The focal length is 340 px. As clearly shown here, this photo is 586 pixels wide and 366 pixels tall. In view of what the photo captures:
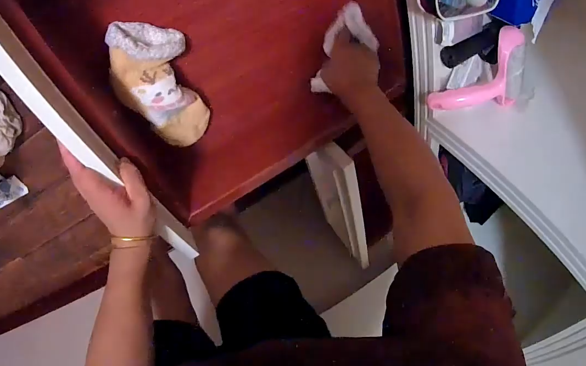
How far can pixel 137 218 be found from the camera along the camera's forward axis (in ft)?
1.105

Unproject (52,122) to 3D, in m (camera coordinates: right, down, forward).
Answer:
(-0.217, -0.051, 0.248)

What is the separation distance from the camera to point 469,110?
441 mm

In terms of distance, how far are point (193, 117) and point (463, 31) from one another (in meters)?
0.401

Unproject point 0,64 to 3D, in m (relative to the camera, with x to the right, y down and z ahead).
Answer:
(-0.238, -0.092, 0.188)

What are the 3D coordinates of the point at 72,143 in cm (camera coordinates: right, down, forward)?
(-21.2, -3.4, 27.6)

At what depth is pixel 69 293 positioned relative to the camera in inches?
40.79

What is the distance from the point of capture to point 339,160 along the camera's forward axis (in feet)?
1.762

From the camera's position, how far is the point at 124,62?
364 millimetres

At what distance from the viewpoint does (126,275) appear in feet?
1.087

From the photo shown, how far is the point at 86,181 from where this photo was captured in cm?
30.3

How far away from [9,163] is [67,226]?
33.0 cm

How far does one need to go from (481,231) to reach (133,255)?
2.689 ft

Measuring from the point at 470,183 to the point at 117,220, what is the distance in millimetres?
587

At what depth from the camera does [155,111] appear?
0.422 m

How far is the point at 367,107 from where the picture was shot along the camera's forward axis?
431 mm
